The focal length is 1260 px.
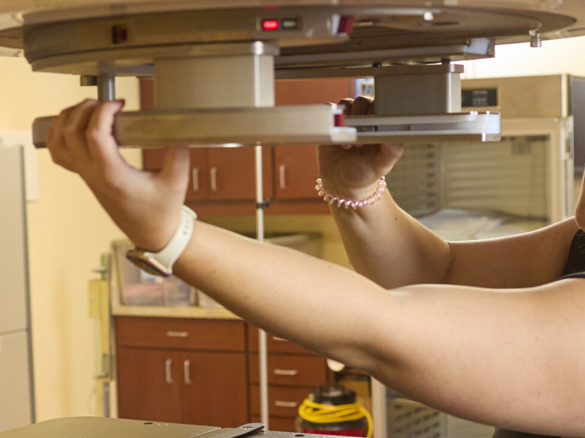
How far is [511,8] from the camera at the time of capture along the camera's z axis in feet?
2.51

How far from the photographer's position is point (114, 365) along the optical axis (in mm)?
5766

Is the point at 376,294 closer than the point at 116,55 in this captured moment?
No

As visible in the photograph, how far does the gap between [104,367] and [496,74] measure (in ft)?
7.21

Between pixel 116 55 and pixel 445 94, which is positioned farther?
pixel 445 94

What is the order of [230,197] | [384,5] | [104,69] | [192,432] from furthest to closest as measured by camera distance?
[230,197], [192,432], [104,69], [384,5]

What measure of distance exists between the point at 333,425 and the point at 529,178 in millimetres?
1213

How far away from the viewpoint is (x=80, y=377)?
240 inches

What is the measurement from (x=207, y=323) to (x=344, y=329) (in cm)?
458

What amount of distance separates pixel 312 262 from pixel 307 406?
11.5 feet

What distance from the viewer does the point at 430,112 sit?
0.96 metres

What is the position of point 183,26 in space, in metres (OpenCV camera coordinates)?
(-0.06, -0.11, 0.76)

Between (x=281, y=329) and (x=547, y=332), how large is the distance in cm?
24

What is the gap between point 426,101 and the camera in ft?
3.18

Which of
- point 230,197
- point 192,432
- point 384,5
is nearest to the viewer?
point 384,5

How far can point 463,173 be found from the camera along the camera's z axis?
4981 millimetres

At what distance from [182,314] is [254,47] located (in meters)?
4.85

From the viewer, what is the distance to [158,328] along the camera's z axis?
5648 mm

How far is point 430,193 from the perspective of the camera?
5.05m

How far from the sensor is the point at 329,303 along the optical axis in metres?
0.97

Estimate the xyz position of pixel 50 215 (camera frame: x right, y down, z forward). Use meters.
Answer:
(-1.14, -0.01, 5.92)

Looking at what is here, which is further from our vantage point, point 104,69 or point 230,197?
point 230,197

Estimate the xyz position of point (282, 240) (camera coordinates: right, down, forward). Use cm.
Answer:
(-5, 10, 581)
